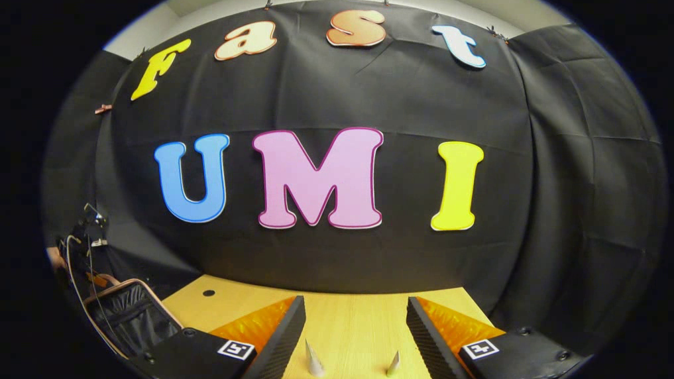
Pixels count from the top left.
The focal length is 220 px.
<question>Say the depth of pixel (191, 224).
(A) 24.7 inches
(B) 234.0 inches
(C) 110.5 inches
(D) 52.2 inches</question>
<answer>A</answer>
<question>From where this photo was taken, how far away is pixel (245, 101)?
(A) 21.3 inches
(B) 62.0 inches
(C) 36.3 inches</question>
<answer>A</answer>
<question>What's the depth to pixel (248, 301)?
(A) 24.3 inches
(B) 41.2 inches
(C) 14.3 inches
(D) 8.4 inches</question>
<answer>A</answer>
